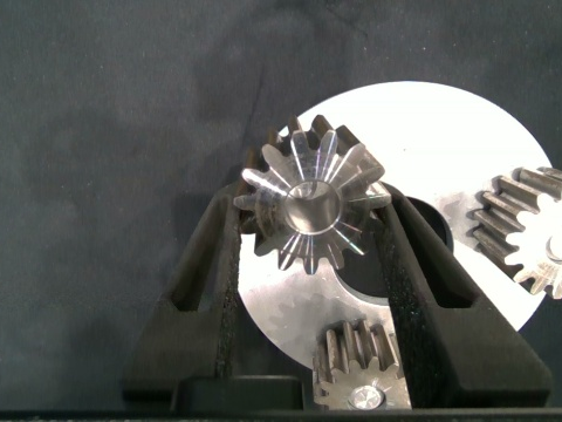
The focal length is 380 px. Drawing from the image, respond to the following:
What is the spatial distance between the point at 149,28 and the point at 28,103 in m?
0.061

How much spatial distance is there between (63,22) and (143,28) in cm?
3.2

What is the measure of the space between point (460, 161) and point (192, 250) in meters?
0.111

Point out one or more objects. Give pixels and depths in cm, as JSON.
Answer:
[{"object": "round white base plate", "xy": [440, 129], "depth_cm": 14.4}, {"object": "larger gear", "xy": [308, 199], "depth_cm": 10.3}]

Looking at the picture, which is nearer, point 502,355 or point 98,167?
point 502,355

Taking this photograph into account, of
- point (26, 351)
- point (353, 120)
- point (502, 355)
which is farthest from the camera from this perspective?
point (26, 351)

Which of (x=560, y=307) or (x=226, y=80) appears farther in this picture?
(x=560, y=307)

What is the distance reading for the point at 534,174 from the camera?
13.9 centimetres

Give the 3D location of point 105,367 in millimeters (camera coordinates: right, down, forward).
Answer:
(-92, 82, 195)

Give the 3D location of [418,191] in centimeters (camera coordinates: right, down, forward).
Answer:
(5.5, -0.8, 15.3)

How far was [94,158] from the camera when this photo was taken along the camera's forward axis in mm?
161

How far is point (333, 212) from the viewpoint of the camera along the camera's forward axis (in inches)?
4.10

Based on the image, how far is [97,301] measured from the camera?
7.21 inches

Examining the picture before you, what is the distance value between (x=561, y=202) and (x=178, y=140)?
13.9cm

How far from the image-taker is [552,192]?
126 mm

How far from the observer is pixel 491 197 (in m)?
0.145

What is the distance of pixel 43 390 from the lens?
20.2cm

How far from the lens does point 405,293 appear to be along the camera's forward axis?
0.090 metres
